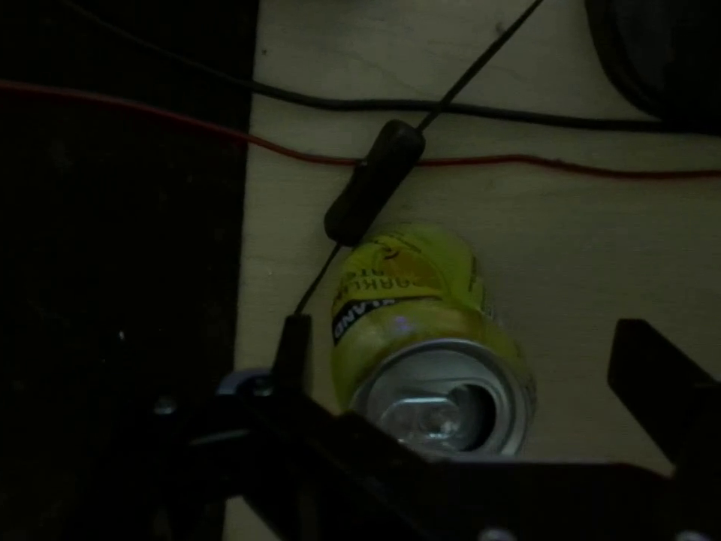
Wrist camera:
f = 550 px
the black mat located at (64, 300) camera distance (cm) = 28.3
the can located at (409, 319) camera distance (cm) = 15.9
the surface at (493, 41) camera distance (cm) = 23.2
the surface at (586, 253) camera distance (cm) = 26.3
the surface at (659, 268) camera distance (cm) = 26.4
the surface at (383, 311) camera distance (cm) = 16.7
